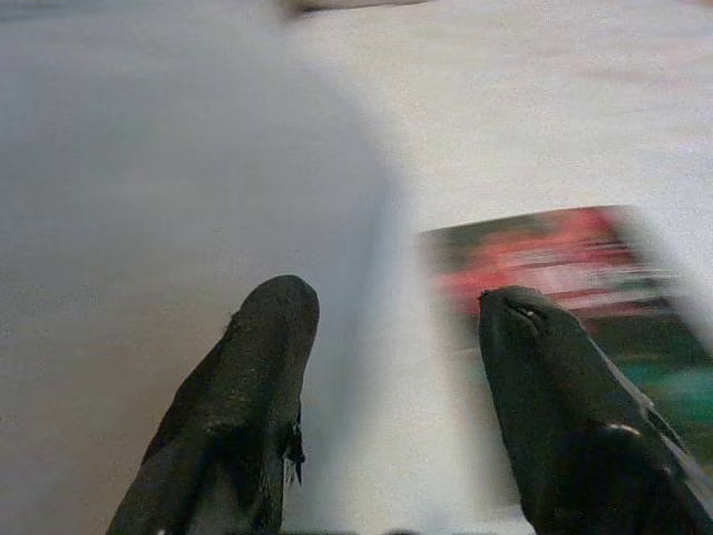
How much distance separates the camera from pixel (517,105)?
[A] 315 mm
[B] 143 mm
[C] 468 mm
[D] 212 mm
[C] 468 mm
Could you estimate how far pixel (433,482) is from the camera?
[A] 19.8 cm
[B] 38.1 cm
[A] 19.8 cm
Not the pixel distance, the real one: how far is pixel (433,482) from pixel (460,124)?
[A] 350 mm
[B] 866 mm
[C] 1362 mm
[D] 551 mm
[A] 350 mm
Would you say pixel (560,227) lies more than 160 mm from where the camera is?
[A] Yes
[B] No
[A] Yes
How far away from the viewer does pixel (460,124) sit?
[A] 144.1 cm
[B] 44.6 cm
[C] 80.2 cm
[B] 44.6 cm
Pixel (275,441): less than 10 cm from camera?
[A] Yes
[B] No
[A] Yes
